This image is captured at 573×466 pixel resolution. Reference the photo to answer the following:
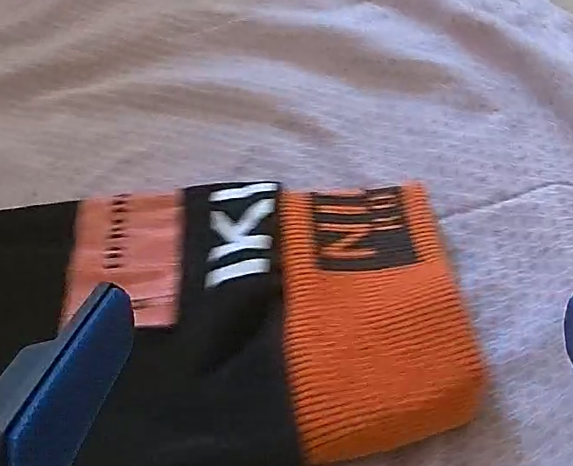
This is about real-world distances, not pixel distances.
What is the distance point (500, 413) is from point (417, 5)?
16.8 centimetres

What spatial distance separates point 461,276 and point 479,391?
41 mm

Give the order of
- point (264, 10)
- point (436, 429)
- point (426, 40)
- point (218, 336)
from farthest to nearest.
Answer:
point (264, 10), point (426, 40), point (218, 336), point (436, 429)

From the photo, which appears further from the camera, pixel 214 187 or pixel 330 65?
pixel 330 65

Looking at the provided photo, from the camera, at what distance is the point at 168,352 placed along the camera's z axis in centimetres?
14.9

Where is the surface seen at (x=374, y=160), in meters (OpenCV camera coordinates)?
(0.030, -0.025, 0.183)

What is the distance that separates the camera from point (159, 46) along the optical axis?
0.760 feet

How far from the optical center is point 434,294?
0.451 feet

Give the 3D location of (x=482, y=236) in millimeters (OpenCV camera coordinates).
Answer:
(60, 2, 158)

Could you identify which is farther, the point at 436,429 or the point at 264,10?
the point at 264,10

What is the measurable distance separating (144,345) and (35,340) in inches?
1.62

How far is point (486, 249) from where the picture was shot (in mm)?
156

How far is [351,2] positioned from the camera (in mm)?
224

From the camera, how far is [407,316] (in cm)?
13.5

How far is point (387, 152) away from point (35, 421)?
14.4 cm

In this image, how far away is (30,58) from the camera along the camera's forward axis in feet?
0.78

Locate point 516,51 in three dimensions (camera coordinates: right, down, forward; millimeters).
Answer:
(87, -67, 180)

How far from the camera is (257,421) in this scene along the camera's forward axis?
5.07 inches

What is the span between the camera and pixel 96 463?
12.8 centimetres

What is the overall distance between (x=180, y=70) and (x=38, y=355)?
15.9 centimetres

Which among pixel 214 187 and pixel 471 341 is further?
pixel 214 187

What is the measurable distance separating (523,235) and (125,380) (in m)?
0.13

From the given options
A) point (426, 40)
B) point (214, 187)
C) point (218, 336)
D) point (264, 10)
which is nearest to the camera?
point (218, 336)
